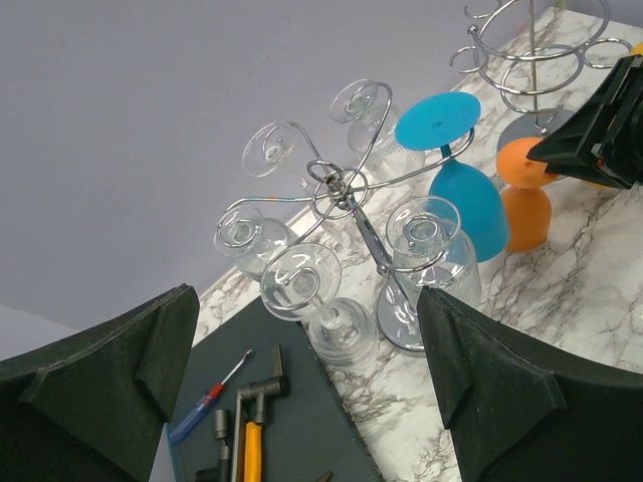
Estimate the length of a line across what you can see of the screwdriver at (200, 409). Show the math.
Actual size ≈ 19.2 cm
Edges: (172, 441), (252, 351)
Size in the image = √((252 − 172)² + (441 − 351)²) = 120 px
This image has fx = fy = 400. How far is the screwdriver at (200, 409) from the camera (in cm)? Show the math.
Distance = focal length × actual size / size in the image = 400 × 19.2 / 120 = 64.0 cm
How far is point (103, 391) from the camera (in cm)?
8.6
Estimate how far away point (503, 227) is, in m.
0.42
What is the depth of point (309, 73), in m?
0.67
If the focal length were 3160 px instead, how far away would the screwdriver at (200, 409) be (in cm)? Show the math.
Distance = focal length × actual size / size in the image = 3160 × 19.2 / 120 = 505.6 cm
